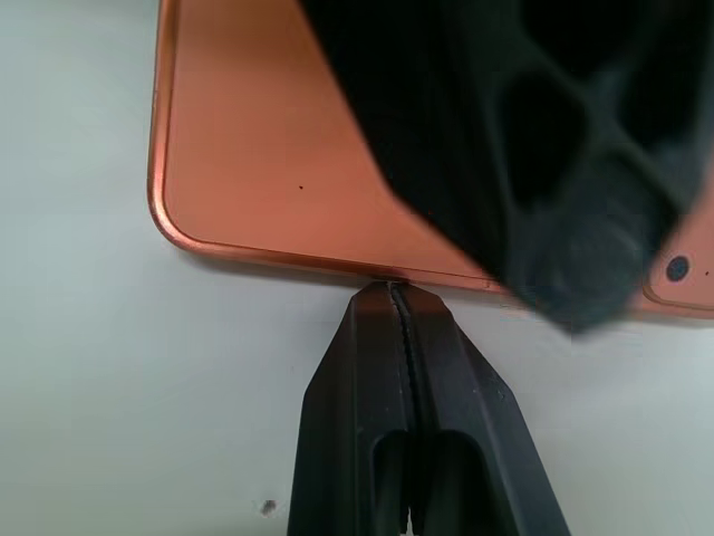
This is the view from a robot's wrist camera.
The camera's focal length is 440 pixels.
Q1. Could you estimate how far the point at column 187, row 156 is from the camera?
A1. 8.3 cm

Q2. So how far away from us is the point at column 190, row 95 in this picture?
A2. 8.3 cm

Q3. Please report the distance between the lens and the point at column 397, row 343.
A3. 7.0 cm

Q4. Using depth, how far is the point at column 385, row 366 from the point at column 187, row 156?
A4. 5.4 cm

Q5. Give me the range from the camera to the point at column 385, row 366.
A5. 6.4 cm

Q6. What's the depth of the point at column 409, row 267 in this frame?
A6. 9.1 cm

